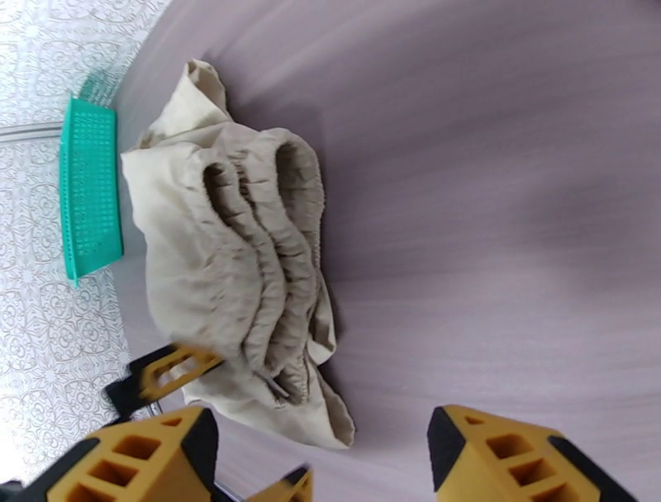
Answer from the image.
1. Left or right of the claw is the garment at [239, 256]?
left
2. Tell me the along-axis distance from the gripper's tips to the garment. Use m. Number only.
0.112
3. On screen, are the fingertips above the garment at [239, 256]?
no
